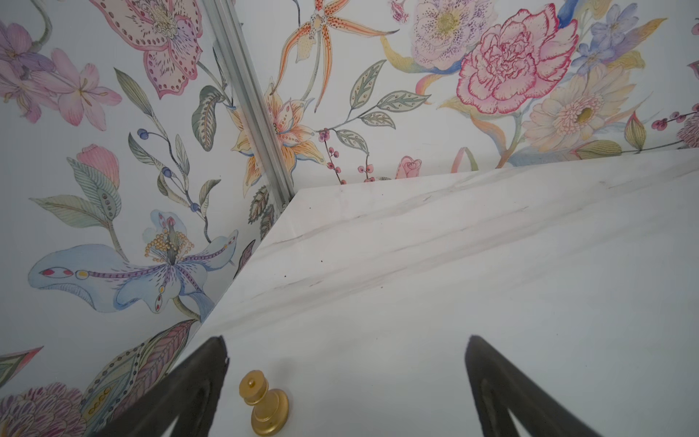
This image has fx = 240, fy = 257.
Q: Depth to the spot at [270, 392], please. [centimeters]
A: 19 cm
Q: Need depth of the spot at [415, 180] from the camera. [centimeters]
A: 47 cm
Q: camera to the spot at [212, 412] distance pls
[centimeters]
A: 9 cm
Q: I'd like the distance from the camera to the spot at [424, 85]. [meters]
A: 0.41 m
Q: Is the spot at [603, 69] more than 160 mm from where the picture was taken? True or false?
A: true
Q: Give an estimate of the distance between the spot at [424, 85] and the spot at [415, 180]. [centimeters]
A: 15 cm
